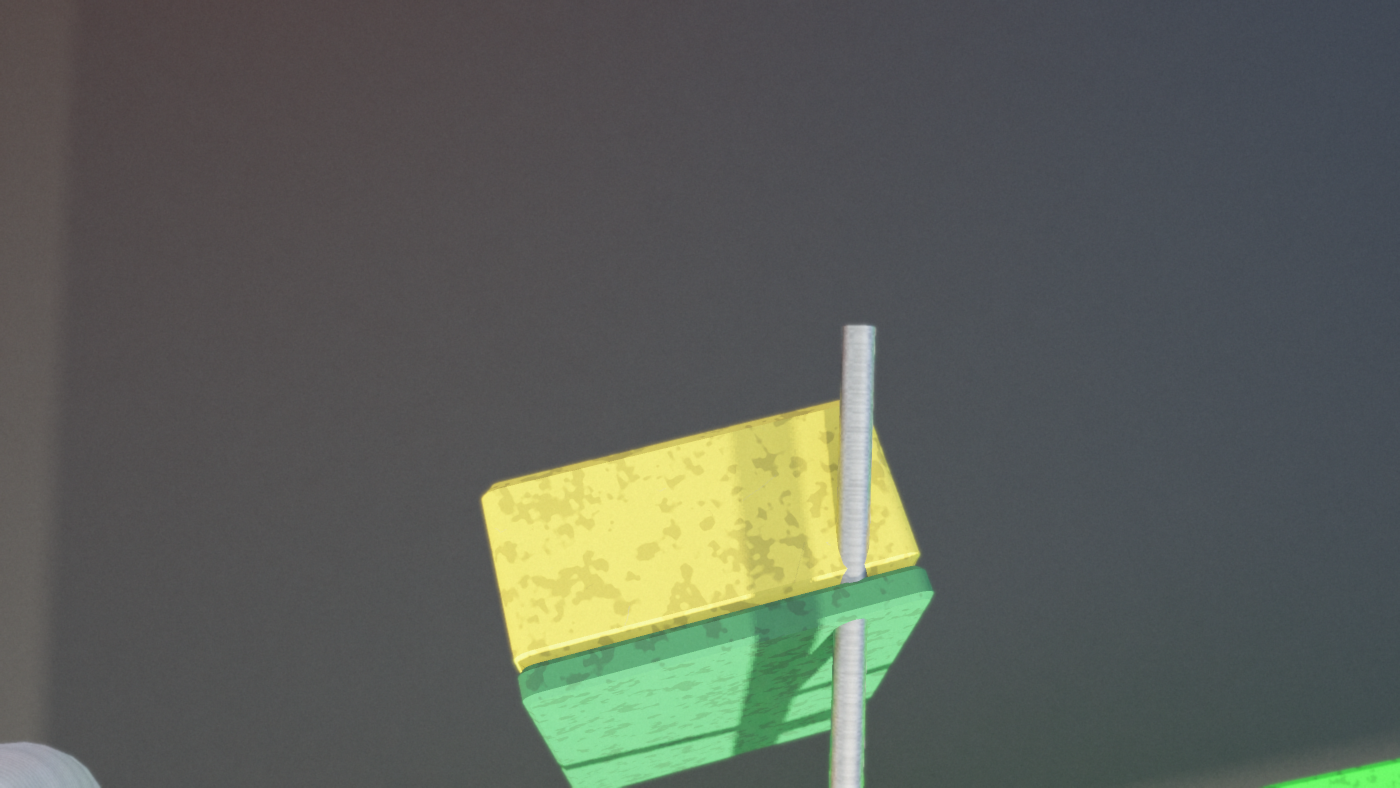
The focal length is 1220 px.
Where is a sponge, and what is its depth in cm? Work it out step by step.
Pixel: (694, 594)
Edge pixels: (512, 646), (917, 548)
Size in the image = √((917 - 512)² + (646 - 548)²) = 417 px
True size ≈ 7.0 cm
Distance from the camera = focal length × true size / size in the image = 1220 × 7.0 / 417 = 20.5 cm
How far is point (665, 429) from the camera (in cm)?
147.5
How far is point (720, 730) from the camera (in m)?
0.26
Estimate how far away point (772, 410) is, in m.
1.49
